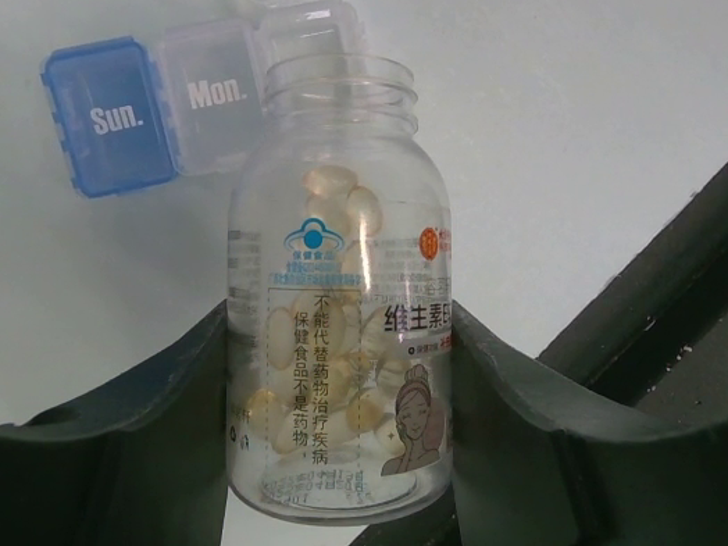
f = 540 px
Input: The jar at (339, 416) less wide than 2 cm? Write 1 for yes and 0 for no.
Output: 0
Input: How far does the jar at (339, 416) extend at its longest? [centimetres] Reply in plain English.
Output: It measures roughly 9.3 cm.
